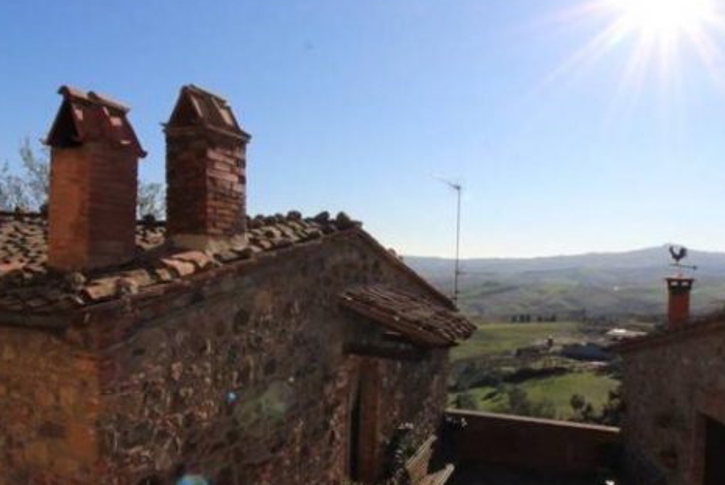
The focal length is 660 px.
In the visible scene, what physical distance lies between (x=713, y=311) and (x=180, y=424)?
7494 mm

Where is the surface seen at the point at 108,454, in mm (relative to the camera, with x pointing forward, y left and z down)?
(4665, 1809, 1522)

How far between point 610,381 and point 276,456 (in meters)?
25.9

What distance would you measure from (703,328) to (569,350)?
34.7 meters

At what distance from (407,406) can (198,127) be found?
737cm

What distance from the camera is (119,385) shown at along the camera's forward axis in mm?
4743

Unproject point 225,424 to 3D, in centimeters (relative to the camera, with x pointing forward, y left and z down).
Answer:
(603, 127, 170)

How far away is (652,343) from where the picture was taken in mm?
11541

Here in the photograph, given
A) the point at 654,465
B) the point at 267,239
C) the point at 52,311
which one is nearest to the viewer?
the point at 52,311

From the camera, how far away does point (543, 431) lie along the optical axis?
14.2m

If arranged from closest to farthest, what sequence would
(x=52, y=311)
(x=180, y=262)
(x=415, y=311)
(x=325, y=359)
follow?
1. (x=52, y=311)
2. (x=180, y=262)
3. (x=325, y=359)
4. (x=415, y=311)

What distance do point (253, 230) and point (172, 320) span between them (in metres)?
2.07

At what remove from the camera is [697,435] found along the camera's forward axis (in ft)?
31.1

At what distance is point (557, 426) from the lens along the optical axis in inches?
557

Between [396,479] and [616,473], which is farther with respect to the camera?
[616,473]

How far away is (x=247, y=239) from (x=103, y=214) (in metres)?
1.49

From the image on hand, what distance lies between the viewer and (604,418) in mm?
17094

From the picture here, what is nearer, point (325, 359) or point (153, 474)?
point (153, 474)

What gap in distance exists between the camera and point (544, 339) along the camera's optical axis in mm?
53521

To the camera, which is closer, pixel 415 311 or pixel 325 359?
pixel 325 359

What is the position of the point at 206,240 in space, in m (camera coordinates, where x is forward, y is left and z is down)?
(6.17, 1.43, 0.00)

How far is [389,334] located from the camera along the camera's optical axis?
8722mm

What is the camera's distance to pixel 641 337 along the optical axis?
38.7 feet
